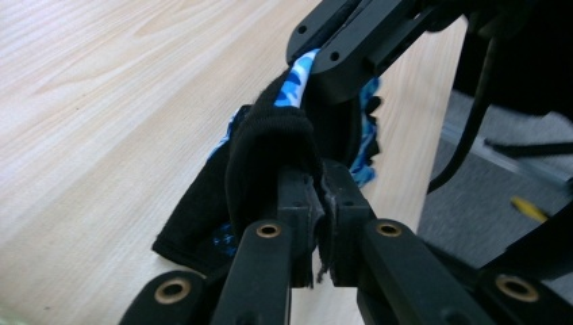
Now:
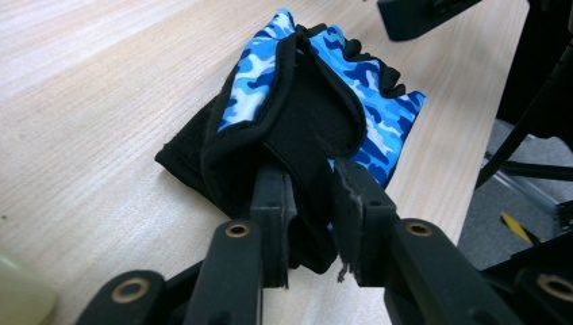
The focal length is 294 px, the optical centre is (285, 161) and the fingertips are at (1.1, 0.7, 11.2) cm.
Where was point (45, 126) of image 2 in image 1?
[67, 231]
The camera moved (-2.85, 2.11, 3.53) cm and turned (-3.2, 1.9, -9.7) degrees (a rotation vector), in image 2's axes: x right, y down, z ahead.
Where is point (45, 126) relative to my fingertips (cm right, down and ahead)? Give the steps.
Match in image 1: (67, 231)
Lens distortion: small
Corrected for the turn = (67, 231) rotated by (3.2, -1.9, 9.7) degrees = (46, 177)
Parallax in y = 177 - 126 = 51 px
Pixels from centre = 177 - 161 = 16 px
Depth = (focal length * move down - pixels from centre * move ahead) / parallax = (294 * 2.11 - 16 * 3.53) / 51 = (620.34 - 56.48) / 51 = 563.86 / 51 = 11.1 cm
Right of the camera = (x - centre x) * depth / focal length = (45 - 285) * 11.1 / 294 = -9.1 cm
Down from the camera = (y - centre y) * depth / focal length = (126 - 161) * 11.1 / 294 = -1.3 cm
Offset = (right, down, depth) - fingertips = (-9.1, -1.3, 11.1) - (1.1, 0.7, 11.2) = (-10.2, -2.0, -0.1) cm
Between the fingers? no
